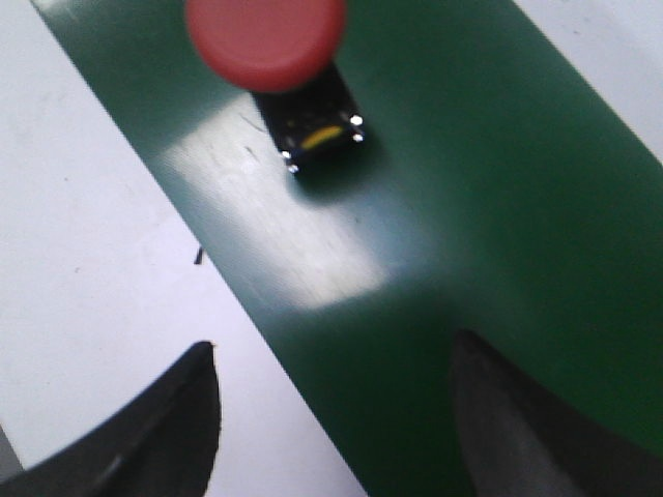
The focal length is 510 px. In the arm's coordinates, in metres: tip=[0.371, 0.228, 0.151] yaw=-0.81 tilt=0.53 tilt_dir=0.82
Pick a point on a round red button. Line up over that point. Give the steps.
Round red button: pixel (267, 46)
Spot straight below the gripper: (347, 358)
Error right in the picture ~ -0.011 m
Error up in the picture ~ 0.061 m
Picture right, in the arm's axes = (cos(yaw), sin(yaw)) = (cos(-0.81), sin(-0.81)) = (0.689, -0.724)
Picture up, in the arm's axes = (-sin(yaw), cos(yaw)) = (0.724, 0.689)
Move = error right * picture right + error up * picture up = -0.011 * (0.689, -0.724) + 0.061 * (0.724, 0.689) = (0.037, 0.050) m
New position = tip + move = (0.371, 0.228) + (0.037, 0.050) = (0.408, 0.278) m
Length of the move = sqrt(0.037**2 + 0.050**2) = 0.062 m
Already lined up (within 0.02 m)? 0.062 >= 0.02, so no
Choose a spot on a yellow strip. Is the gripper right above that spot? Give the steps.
Yellow strip: pixel (318, 137)
Spot straight below the gripper: (347, 358)
Error right in the picture ~ -0.006 m
Error up in the picture ~ 0.068 m
Picture right, in the arm's axes = (cos(yaw), sin(yaw)) = (cos(-0.81), sin(-0.81)) = (0.689, -0.724)
Picture up, in the arm's axes = (-sin(yaw), cos(yaw)) = (0.724, 0.689)
Move = error right * picture right + error up * picture up = -0.006 * (0.689, -0.724) + 0.068 * (0.724, 0.689) = (0.045, 0.051) m
New position = tip + move = (0.371, 0.228) + (0.045, 0.051) = (0.416, 0.279) m
Length of the move = sqrt(0.045**2 + 0.051**2) = 0.068 m
Lined up (within 0.02 m)? 0.068 >= 0.02, so no
